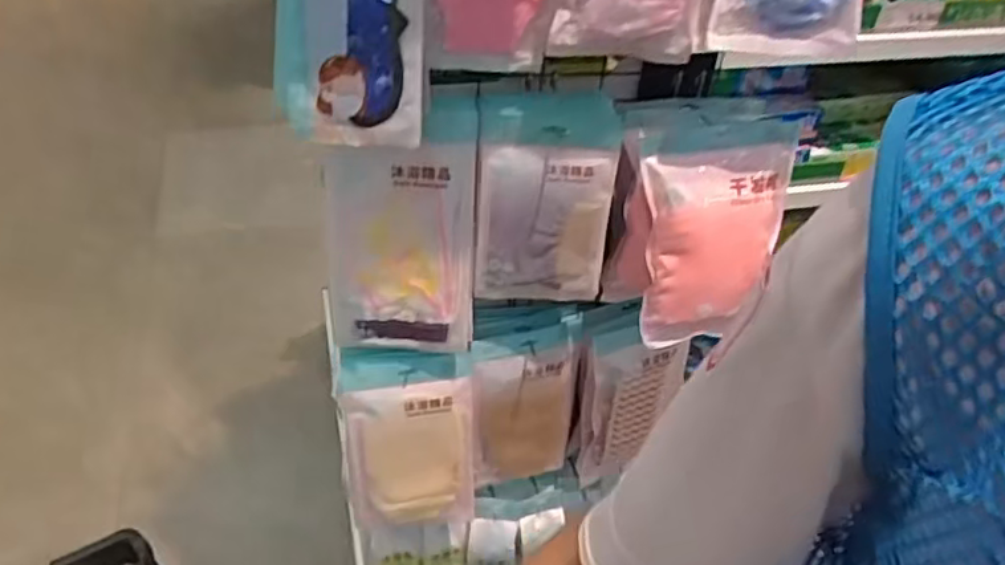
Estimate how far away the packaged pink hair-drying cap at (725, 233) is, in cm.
81.5
